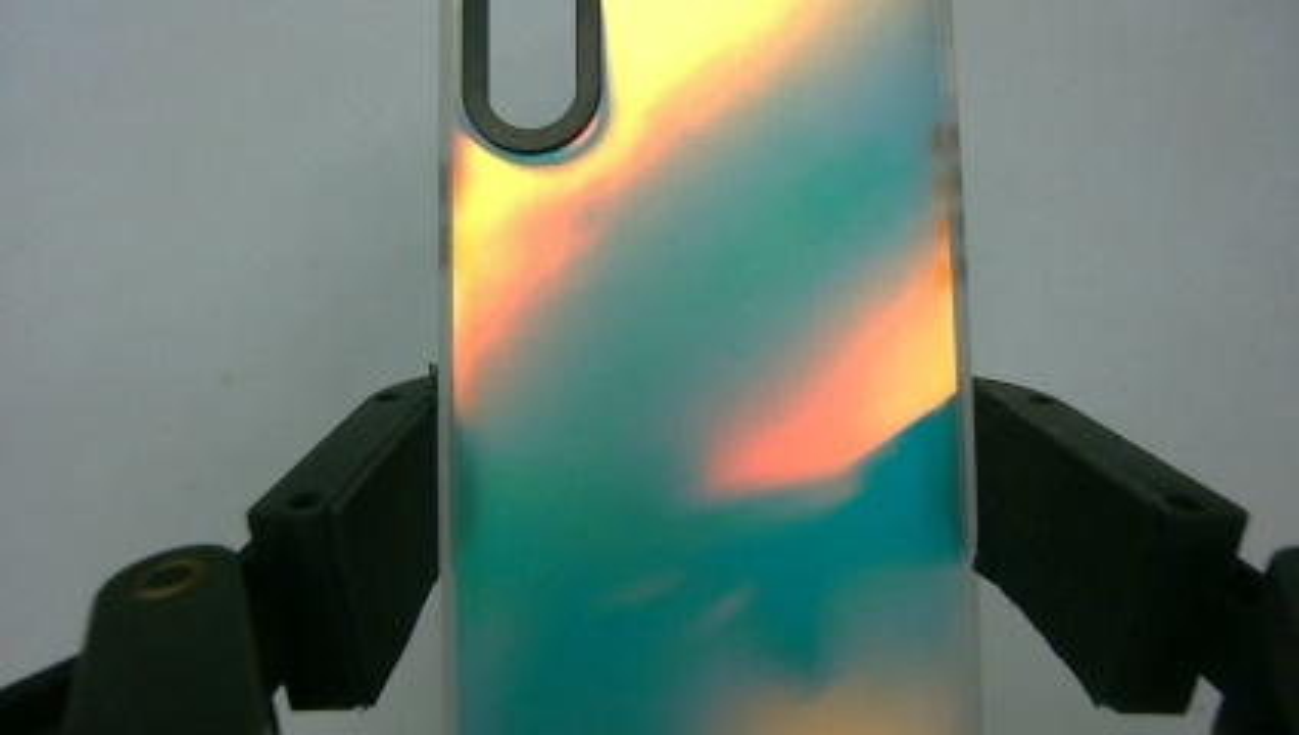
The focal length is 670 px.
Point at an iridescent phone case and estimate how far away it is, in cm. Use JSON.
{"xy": [706, 516], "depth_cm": 8.2}
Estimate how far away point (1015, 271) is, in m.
0.171
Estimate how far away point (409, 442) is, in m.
0.078
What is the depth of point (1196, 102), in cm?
18.9
